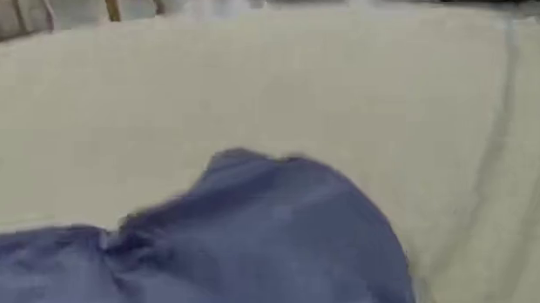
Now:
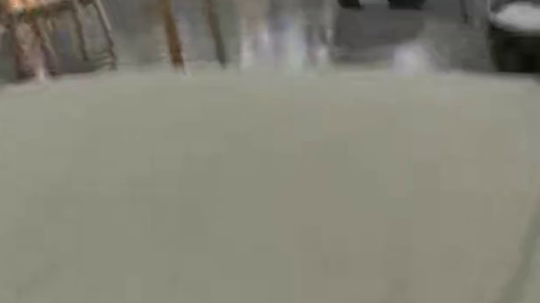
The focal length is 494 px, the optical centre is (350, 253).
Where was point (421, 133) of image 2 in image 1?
[372, 63]
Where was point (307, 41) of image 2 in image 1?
[249, 0]
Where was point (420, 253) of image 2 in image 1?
[377, 175]
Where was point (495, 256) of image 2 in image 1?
[458, 174]
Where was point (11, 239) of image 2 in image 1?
out of view
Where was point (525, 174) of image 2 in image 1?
[483, 96]
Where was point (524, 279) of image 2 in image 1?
[491, 194]
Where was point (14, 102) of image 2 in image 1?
out of view
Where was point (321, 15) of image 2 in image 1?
out of view
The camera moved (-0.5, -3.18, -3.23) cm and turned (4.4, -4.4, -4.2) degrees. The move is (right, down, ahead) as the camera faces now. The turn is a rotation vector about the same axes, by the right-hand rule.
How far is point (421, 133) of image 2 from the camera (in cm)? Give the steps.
Same point in image 1: (372, 63)
Lens distortion: too large to triangulate
Estimated depth ≈ 66.4 cm
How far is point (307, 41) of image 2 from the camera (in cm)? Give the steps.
Same point in image 1: (249, 0)
Lens distortion: too large to triangulate
Estimated depth ≈ 279.0 cm
